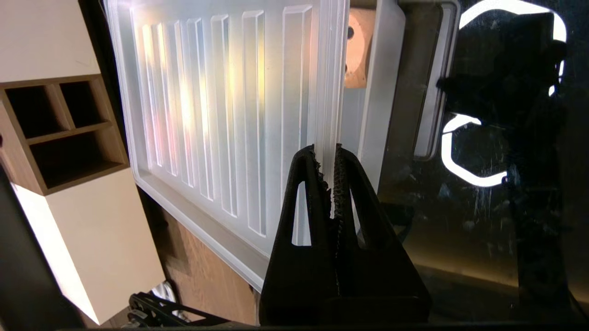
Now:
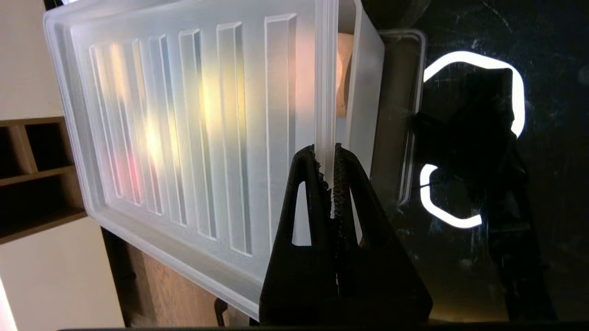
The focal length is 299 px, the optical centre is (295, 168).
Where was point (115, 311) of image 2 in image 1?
[151, 256]
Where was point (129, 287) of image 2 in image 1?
[163, 233]
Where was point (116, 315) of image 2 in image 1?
[153, 257]
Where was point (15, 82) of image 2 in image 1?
[46, 41]
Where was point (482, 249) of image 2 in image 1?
[483, 214]
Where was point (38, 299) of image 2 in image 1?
[88, 240]
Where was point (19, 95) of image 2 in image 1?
[51, 54]
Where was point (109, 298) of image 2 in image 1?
[146, 242]
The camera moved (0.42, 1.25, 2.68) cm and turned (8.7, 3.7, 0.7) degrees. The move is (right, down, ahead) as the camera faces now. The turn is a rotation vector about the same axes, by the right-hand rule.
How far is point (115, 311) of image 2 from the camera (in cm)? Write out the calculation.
Same point in image 1: (151, 256)
Lens distortion: small
Without the rotation = (151, 256) rotated by (-8.7, -3.7, -0.7) degrees = (118, 314)
Shift in x = 118 - 115 = 3 px, too small to triangulate
Estimated depth: about 116.5 cm
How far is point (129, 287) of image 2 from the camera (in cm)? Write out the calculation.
Same point in image 1: (163, 233)
Lens distortion: small
Without the rotation = (163, 233) rotated by (-8.7, -3.7, -0.7) degrees = (133, 287)
Shift in x = 133 - 129 = 4 px, too small to triangulate
Estimated depth: about 128.6 cm
